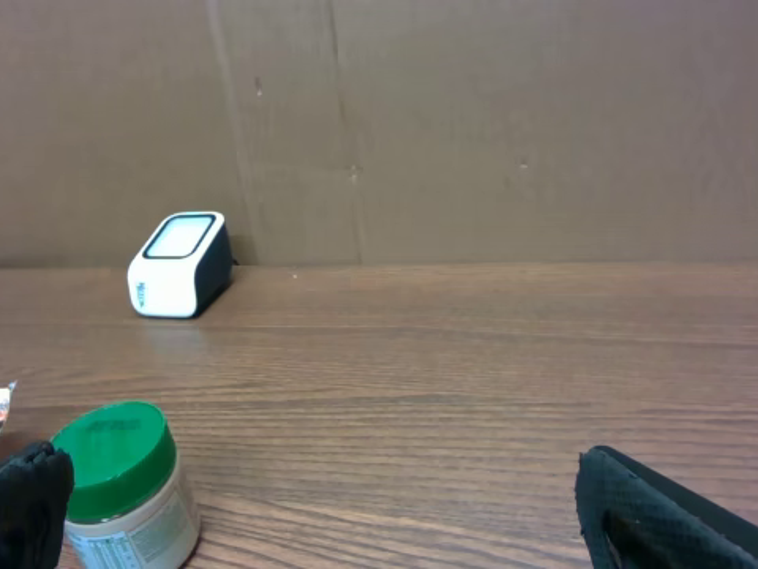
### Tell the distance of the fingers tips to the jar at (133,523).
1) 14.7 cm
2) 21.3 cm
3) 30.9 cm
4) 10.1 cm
2)

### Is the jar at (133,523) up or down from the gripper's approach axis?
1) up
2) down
2)

